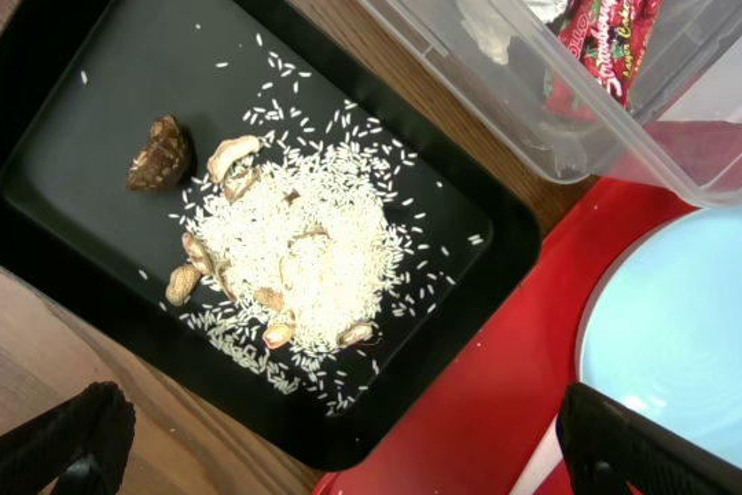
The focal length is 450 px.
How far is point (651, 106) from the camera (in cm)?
25.0
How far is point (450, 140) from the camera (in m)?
0.217
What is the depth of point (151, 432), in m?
0.286
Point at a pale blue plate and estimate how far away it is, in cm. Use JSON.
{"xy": [682, 345], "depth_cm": 28.9}
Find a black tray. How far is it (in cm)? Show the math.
Location: (40, 136)
Edges: (134, 351), (335, 43)
Size in pixels = sqrt((335 - 134)**2 + (351 - 43)**2) = 368 px
Physical size ~ 18.9 cm
Distance = focal length * physical size / size in pixels = 450 * 18.9 / 368 = 23.1 cm
